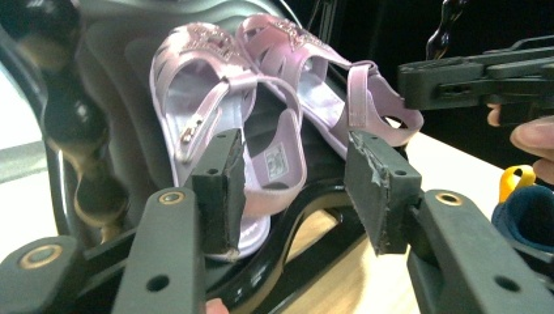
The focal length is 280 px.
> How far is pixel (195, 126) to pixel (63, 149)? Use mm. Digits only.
68
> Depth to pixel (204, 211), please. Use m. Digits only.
0.081
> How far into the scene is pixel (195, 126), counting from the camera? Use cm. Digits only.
14.2
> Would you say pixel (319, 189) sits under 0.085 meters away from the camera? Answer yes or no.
no
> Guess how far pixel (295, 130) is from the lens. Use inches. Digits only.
6.6
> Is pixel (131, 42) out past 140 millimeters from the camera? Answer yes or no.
yes
